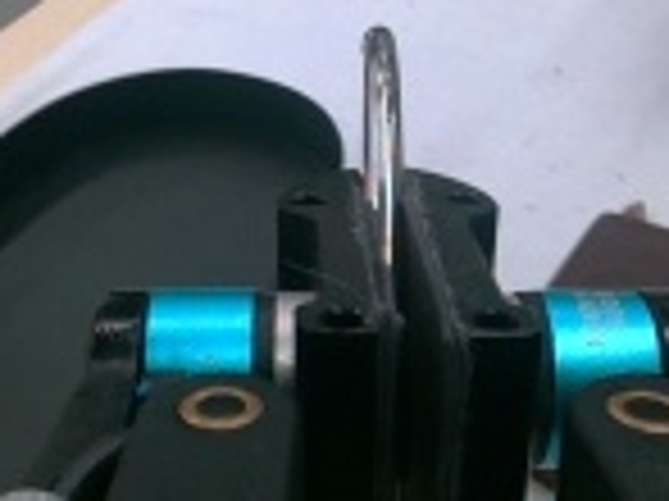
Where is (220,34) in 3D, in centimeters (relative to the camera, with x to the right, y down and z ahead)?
(-6.2, -11.7, 53.2)

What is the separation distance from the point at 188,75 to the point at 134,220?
7.5 centimetres

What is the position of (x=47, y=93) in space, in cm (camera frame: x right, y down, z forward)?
(-14.7, -8.0, 49.8)

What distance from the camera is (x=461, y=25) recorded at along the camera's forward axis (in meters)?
0.52

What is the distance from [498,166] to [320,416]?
347mm

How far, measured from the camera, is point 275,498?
0.06 meters

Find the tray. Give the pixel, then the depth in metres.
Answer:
[11, 362], 0.354 metres

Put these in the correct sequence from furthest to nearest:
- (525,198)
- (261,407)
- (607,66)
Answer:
(607,66)
(525,198)
(261,407)

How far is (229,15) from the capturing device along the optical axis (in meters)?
0.55

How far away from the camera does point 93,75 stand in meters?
0.51

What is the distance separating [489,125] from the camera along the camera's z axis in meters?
0.44

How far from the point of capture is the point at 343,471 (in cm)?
8.5

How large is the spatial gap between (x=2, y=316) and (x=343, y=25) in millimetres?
249

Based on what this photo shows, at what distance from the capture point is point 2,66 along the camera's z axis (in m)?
0.53

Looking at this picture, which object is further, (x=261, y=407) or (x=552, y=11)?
(x=552, y=11)

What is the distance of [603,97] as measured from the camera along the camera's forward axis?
1.488 feet

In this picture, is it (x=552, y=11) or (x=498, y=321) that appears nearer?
(x=498, y=321)

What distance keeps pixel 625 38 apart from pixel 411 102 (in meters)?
0.12

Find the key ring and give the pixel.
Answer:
(380,120)
